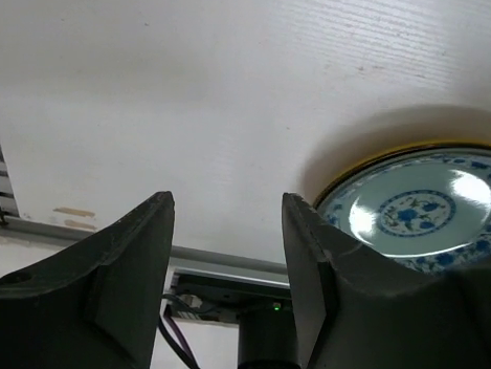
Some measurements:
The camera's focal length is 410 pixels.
Where along the depth axis is the plate at pixel (439,210), counting from the camera? Roughly is fine.
28 cm.

how far sideways is the plate at pixel (439,210) from the tool tip
Roughly is fine.
Right by 14 cm.

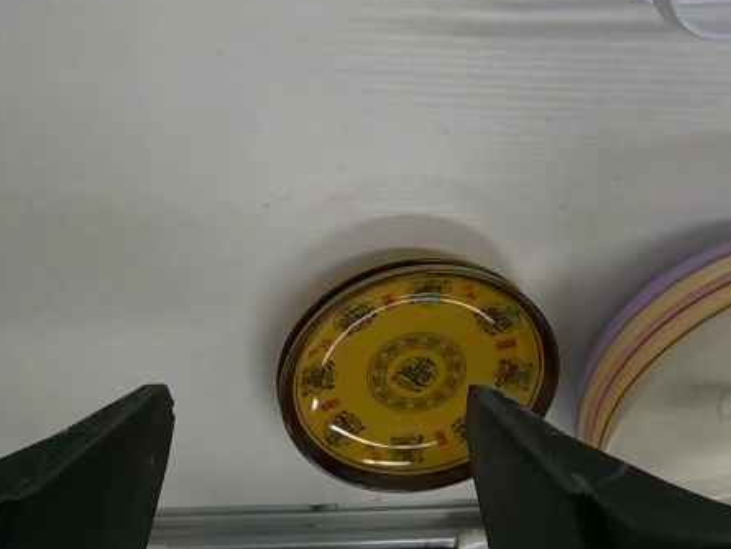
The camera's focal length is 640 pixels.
Where along the depth axis is the amber plate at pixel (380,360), counting from the camera? Roughly is fine.
35 cm.

how far sideways is the amber plate from the tool tip
Roughly is fine.
Right by 3 cm.

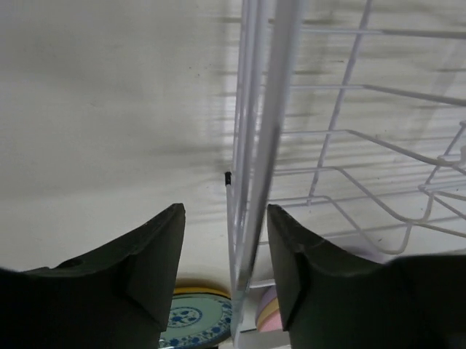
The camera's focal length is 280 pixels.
Where along the depth axis is the plate at pixel (199,319), counting from the camera? Roughly is fine.
36 cm.

how far sideways is the plate at pixel (199,319) from the tool tip
Roughly is fine.
Left by 4 cm.

